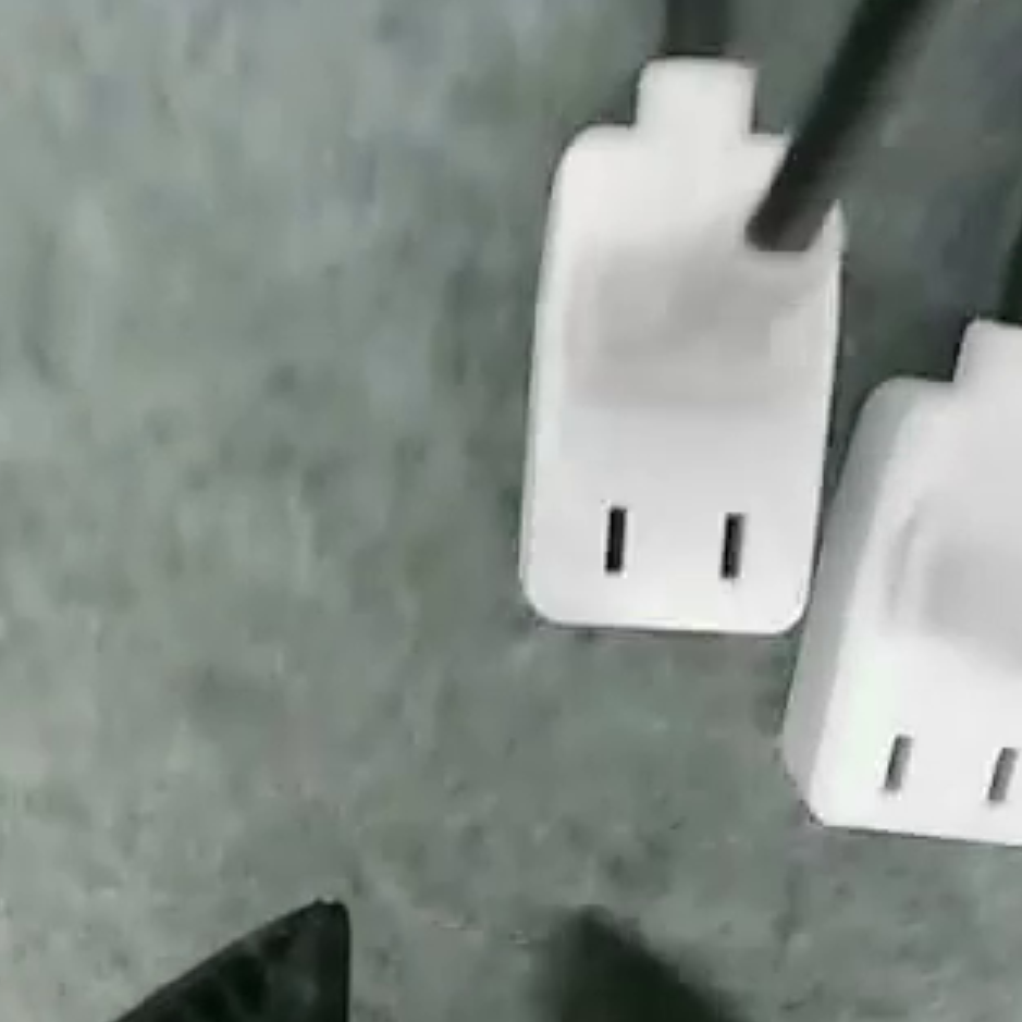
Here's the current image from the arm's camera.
[request] Next: overall length of the white plug at 687,344. Use mm.
[reply] roughly 54 mm
[request] What does the white plug at 687,344 measure across (mm)?
[reply] roughly 29 mm
[request] what is distance of the white plug at 687,344 to the camera
Use mm.
[reply] roughly 142 mm
